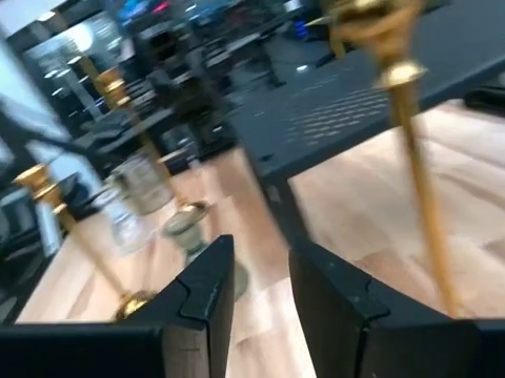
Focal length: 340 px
Question: Which horizontal and vertical shift centers the end effector on the brass stem @ (402,92)? Report lengths in inches. A rough figure will do.
Answer: right 2 in, up 2 in

